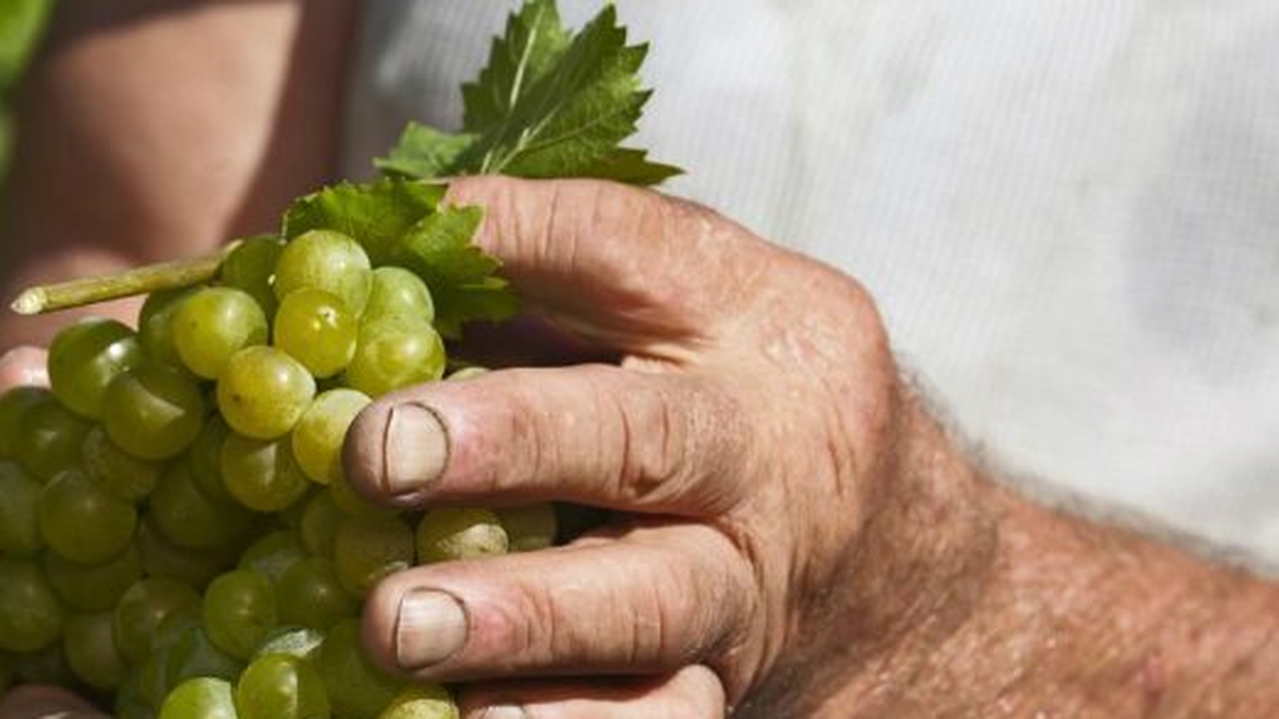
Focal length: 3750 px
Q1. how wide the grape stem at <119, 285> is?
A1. around 0.4 centimeters

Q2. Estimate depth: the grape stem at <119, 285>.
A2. around 61.9 centimeters

